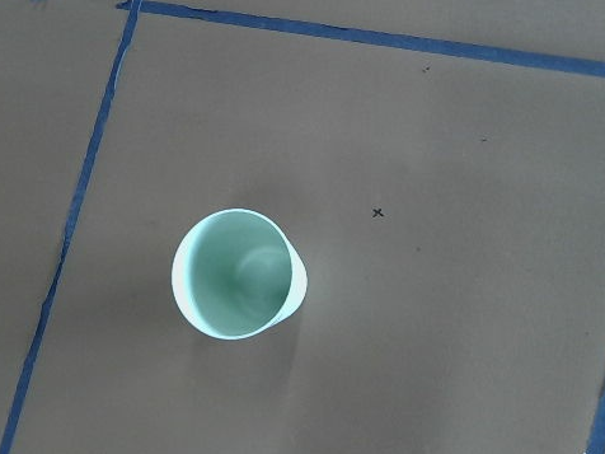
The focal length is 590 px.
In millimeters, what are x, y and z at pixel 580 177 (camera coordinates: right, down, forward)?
(177, -31, 387)

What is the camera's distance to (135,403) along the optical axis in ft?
1.402

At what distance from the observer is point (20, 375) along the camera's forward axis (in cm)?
45.2

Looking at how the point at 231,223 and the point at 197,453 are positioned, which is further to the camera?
the point at 197,453

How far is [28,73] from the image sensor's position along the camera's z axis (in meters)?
0.496

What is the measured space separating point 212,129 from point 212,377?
7.32 inches

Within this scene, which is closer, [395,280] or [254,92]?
[395,280]

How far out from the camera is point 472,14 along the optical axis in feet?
1.376

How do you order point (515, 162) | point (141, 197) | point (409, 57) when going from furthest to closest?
1. point (141, 197)
2. point (409, 57)
3. point (515, 162)

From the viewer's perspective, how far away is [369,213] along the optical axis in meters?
0.413

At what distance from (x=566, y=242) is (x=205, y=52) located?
29.4cm

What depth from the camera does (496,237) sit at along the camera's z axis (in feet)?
1.286

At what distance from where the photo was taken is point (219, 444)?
0.409 meters

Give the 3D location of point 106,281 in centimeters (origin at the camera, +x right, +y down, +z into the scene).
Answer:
(-15.3, 4.2, 44.8)

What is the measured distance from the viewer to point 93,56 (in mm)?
484

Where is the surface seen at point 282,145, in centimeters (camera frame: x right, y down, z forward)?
(-1.5, -6.0, 43.5)

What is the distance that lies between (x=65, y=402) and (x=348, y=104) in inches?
12.23

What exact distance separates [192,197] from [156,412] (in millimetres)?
162

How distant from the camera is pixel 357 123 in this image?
42.5 cm

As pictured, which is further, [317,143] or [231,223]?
[317,143]

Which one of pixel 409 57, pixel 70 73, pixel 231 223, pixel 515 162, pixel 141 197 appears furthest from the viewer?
pixel 70 73

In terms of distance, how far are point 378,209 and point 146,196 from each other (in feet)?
0.586

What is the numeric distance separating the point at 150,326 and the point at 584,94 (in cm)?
33.9
